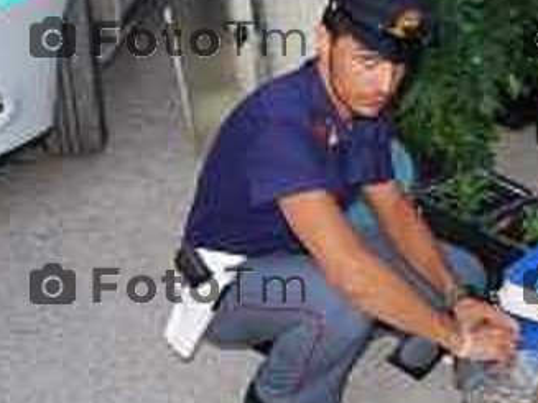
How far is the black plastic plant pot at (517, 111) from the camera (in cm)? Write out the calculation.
Edges: (496, 117), (534, 117)
Real size ≈ 14.9 cm
Apparent size = 534 − 496 = 38 px
Focal length ≈ 1230 px
Depth = focal length × real size ÷ apparent size = 1230 × 14.9 ÷ 38 = 482.3 cm
